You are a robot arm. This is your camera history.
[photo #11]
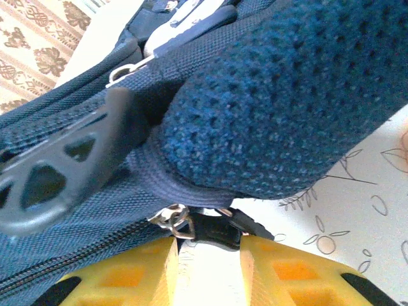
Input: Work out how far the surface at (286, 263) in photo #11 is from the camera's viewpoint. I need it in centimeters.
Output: 7.1 centimeters
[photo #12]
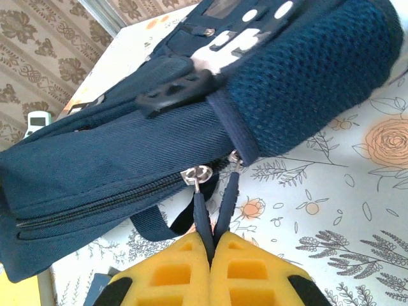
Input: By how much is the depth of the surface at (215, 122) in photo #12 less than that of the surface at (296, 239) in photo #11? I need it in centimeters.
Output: 2.9 centimeters
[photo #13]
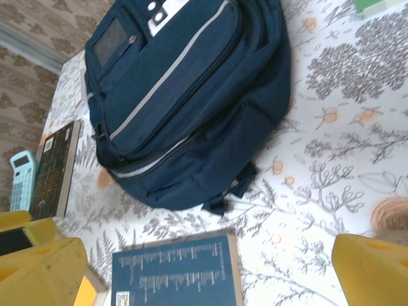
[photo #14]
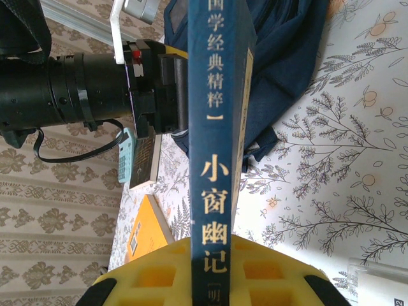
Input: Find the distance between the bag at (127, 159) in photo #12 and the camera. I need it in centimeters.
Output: 12.1 centimeters
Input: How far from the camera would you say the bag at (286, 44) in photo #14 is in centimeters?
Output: 25.5 centimeters
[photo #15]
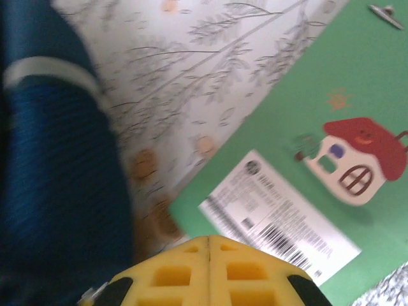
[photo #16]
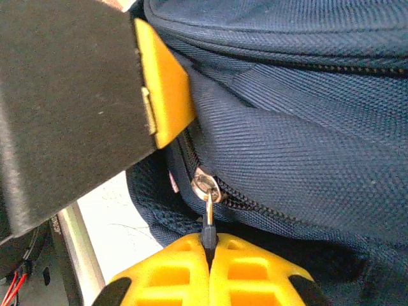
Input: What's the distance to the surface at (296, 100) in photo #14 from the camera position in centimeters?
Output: 26.8 centimeters
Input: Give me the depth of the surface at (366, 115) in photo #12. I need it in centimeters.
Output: 20.0 centimeters
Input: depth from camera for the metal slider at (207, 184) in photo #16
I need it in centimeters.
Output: 9.3 centimeters
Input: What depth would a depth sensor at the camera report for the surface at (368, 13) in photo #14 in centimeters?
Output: 22.2 centimeters
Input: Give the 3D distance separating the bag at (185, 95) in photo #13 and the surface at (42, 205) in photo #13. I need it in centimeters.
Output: 43.3 centimeters
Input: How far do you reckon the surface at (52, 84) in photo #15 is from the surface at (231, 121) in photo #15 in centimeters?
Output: 8.8 centimeters
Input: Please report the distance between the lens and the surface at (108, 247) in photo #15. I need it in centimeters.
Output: 11.2 centimeters
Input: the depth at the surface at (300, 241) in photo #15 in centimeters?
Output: 11.4 centimeters
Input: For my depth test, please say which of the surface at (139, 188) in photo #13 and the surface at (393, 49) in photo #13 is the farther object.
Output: the surface at (139, 188) in photo #13
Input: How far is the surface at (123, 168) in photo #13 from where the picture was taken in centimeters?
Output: 29.6 centimeters
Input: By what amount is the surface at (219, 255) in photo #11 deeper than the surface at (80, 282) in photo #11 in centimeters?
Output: 10.5 centimeters
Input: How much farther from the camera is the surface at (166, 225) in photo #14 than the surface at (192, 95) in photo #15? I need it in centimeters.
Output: 29.5 centimeters
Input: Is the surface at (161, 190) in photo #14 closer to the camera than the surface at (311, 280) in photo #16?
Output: no
